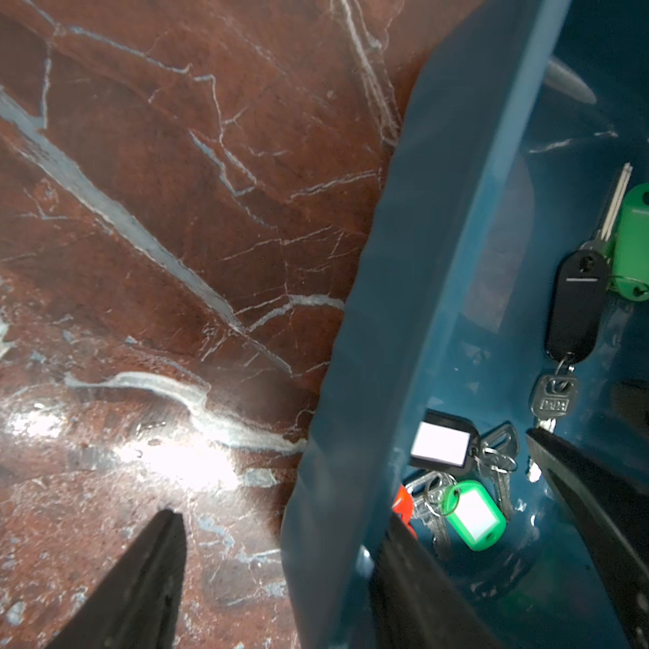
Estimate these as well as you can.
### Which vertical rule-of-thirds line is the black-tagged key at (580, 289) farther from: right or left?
left

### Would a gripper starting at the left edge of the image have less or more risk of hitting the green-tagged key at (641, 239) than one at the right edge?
less

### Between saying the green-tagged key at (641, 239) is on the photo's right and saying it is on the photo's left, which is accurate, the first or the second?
the first

